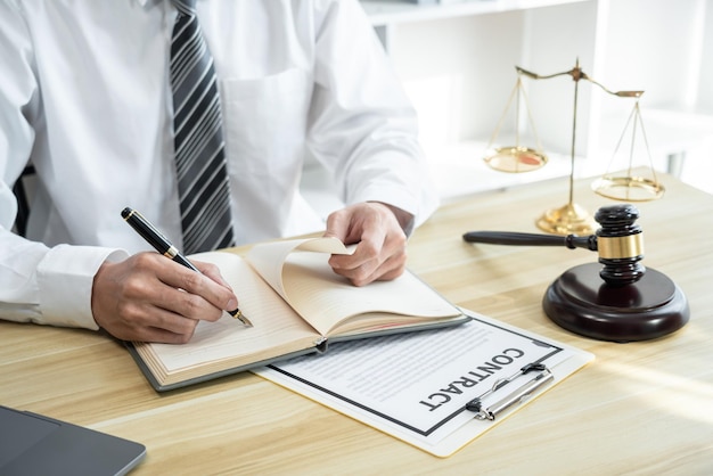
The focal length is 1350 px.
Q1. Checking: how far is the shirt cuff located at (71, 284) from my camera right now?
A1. I'd estimate 110.6 cm.

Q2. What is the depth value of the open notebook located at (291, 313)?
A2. Estimated at 107.5 cm.

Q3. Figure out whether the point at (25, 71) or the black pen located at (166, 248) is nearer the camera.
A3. I'd say the black pen located at (166, 248).

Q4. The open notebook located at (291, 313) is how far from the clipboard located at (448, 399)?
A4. Just about 16.5 cm.

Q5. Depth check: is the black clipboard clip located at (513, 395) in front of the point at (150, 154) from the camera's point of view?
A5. Yep

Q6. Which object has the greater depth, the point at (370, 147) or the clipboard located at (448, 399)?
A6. The point at (370, 147) is deeper.

